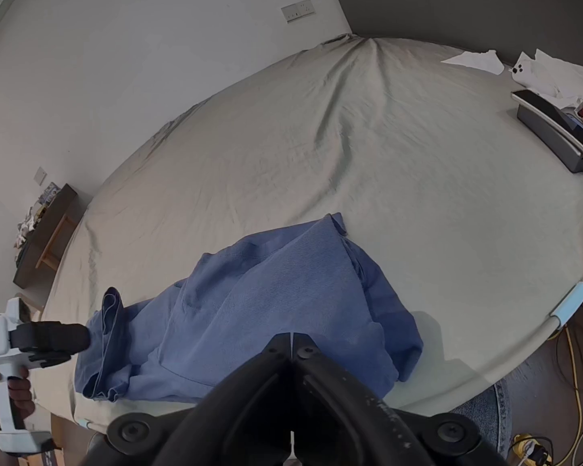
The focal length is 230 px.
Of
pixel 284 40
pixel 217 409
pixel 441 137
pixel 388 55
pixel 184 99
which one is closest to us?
pixel 217 409

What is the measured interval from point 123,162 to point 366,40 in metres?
1.640

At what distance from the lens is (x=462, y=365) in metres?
0.118

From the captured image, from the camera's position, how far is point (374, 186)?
0.252 meters

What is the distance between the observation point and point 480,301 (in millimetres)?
137

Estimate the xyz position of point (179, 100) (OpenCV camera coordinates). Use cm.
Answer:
(-67.2, -78.9, 112.0)

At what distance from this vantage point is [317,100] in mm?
467

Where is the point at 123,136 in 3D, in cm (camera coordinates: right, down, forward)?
(-109.9, -63.3, 115.4)

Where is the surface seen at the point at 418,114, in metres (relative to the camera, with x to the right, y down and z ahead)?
(0.204, -0.193, 0.302)

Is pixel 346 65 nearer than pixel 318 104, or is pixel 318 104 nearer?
pixel 318 104

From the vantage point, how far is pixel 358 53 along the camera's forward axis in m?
0.628

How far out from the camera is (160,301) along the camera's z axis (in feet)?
0.801

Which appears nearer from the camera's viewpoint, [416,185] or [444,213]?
[444,213]

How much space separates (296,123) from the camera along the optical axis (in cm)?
43.2

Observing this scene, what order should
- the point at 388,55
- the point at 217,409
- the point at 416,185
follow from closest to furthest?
the point at 217,409 → the point at 416,185 → the point at 388,55

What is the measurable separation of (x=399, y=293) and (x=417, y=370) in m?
0.065

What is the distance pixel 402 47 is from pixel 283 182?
0.729 m

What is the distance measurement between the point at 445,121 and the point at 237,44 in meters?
1.245

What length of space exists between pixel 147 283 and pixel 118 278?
13.1 cm

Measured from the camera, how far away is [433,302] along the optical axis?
6.15 inches

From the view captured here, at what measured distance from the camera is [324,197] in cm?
27.3

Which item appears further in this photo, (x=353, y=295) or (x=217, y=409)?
(x=353, y=295)

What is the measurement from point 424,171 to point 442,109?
0.169 metres
